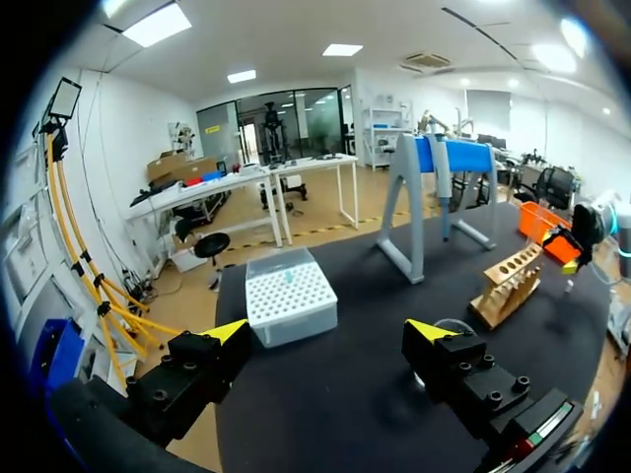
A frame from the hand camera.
- Determine whether the tip box is narrower than 0.3 m.
= yes
